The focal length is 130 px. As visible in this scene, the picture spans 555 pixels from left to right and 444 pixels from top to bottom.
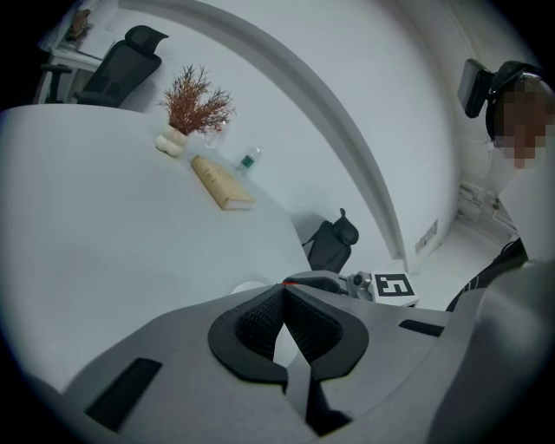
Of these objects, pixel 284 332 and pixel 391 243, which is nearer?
pixel 284 332

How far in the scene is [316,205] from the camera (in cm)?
101.1

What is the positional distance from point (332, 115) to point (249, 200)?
842 mm

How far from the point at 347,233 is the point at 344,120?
80.1cm

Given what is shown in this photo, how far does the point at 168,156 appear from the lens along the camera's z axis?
0.306 meters

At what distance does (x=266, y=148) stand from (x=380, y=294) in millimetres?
884

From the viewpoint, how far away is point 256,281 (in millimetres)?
256

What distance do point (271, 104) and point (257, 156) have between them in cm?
34.6

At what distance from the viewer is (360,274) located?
18.0cm

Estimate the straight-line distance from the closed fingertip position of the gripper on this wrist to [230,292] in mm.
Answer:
138

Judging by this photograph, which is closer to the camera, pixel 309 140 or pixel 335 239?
pixel 309 140

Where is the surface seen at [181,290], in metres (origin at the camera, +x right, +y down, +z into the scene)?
(-0.128, 0.091, 0.136)

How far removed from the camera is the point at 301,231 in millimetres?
1103

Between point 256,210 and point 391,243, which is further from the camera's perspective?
point 391,243

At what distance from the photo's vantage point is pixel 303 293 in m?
0.096

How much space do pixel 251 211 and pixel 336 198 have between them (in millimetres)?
777

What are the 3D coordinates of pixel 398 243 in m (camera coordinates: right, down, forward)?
(1.577, 0.288, 1.376)

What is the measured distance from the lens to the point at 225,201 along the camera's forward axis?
348 millimetres

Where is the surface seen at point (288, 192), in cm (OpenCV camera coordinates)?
(6.3, -20.9, 93.6)

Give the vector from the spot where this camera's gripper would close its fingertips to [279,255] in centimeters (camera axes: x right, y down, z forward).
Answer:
(-0.8, 5.7, 30.6)

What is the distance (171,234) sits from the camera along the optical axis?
17.9 cm

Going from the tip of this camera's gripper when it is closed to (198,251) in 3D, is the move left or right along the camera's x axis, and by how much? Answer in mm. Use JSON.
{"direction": "left", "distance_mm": 148}

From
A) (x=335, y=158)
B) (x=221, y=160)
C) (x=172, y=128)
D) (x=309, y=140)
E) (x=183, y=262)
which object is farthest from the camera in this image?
(x=335, y=158)

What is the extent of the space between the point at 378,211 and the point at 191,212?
4.893 feet

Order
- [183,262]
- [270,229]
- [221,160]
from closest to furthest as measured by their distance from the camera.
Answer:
[183,262] → [270,229] → [221,160]

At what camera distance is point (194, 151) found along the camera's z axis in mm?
486

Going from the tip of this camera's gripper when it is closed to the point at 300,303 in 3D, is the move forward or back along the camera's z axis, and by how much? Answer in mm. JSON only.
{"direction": "back", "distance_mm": 24}
